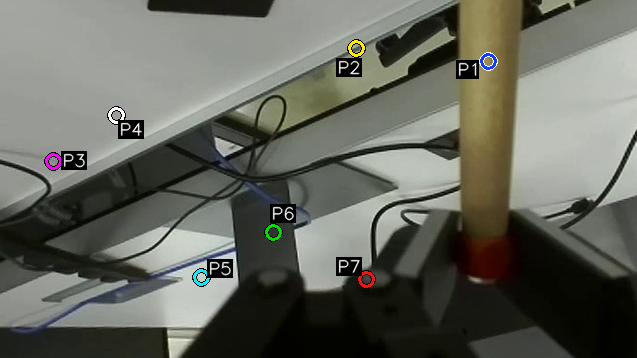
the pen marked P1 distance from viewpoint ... 142 millimeters
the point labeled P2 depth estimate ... 482 millimeters
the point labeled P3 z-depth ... 606 millimeters
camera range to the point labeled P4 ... 547 millimeters
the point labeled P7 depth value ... 123 millimeters
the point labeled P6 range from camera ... 737 millimeters
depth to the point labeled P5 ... 1087 millimeters
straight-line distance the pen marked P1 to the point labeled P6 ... 607 millimeters
